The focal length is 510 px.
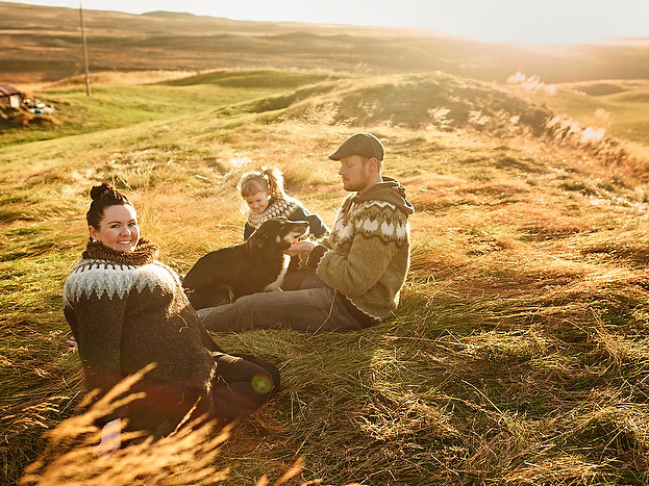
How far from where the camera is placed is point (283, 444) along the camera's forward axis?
2874 mm

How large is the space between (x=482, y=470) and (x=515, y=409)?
0.60m

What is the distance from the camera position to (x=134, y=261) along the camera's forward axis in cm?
256

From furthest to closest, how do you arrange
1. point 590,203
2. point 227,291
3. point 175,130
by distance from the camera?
1. point 175,130
2. point 590,203
3. point 227,291

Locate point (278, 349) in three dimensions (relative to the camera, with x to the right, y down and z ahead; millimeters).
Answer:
(-322, 767, 3785)

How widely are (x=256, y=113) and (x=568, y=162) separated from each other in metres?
11.0

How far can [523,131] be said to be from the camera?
44.8 feet

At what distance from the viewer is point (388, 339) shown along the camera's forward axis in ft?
12.5

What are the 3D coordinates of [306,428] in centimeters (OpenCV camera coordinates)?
(-9, 107, 302)

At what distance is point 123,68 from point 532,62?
56.7m

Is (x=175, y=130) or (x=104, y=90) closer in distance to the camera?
(x=175, y=130)

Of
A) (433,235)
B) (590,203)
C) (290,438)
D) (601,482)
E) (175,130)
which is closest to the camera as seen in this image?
(601,482)

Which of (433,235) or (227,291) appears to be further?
(433,235)

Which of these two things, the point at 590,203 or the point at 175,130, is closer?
the point at 590,203

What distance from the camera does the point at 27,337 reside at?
415 centimetres

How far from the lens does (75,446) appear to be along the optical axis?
2.90 meters

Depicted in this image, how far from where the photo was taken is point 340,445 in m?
2.85

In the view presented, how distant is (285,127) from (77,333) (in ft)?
39.0

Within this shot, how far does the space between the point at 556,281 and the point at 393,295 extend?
1.73 meters

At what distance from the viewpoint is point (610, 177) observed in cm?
999

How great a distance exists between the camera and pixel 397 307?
13.8 feet

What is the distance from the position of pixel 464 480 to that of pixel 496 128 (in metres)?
12.8

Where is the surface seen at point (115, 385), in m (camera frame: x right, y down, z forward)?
(-0.97, 0.66, 2.52)
